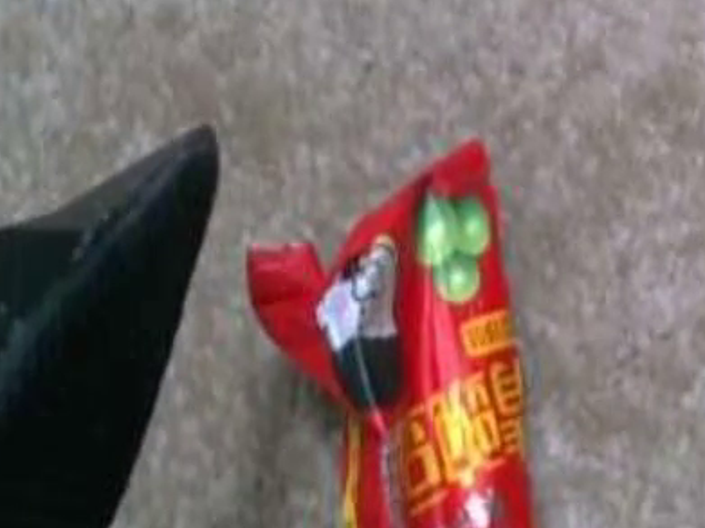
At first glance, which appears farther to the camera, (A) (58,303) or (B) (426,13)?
(B) (426,13)

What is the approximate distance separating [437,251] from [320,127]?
4.1 centimetres

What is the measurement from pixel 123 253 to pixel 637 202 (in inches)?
4.09

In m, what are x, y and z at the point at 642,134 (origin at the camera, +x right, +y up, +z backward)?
(0.059, 0.019, -0.171)

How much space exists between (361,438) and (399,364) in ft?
0.033

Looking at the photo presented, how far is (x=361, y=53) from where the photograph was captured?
181 millimetres

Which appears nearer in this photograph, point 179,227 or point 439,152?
point 179,227

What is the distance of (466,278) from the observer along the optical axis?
0.145m

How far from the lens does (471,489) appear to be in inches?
5.38

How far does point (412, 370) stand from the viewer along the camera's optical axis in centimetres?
14.0

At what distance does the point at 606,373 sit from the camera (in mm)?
155

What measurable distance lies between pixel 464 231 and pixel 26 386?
0.263 ft

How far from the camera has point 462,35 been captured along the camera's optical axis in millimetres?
181

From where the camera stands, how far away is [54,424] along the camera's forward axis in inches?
3.42

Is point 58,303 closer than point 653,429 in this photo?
Yes

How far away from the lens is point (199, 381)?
0.161 m

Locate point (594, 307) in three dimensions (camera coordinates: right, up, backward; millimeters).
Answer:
(45, -6, -160)

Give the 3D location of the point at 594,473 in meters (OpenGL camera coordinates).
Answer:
(0.041, -0.027, -0.149)

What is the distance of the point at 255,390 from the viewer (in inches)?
6.28

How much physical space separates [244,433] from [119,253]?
6.3 cm
